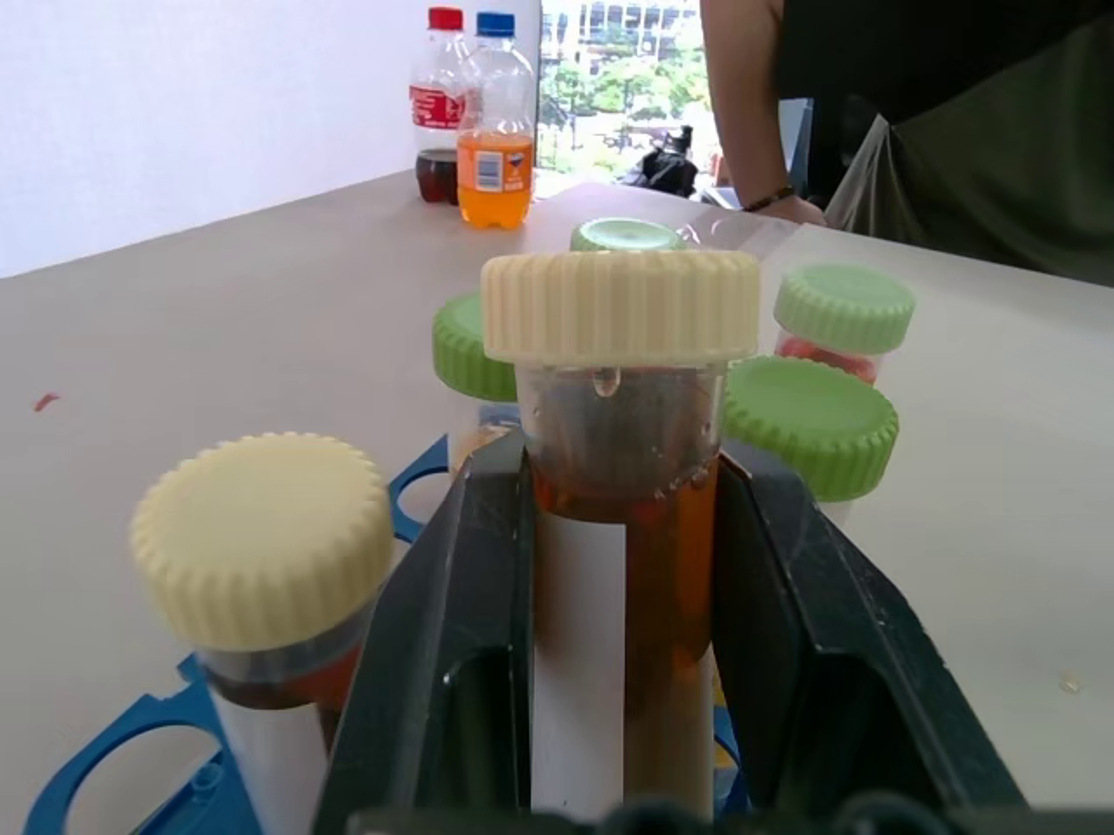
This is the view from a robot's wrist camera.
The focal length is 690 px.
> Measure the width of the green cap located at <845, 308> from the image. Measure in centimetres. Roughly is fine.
The estimated width of the green cap located at <845, 308> is 4 cm.
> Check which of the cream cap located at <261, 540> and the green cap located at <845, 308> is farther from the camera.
Comparing the cream cap located at <261, 540> with the green cap located at <845, 308>, the object at greater depth is the green cap.
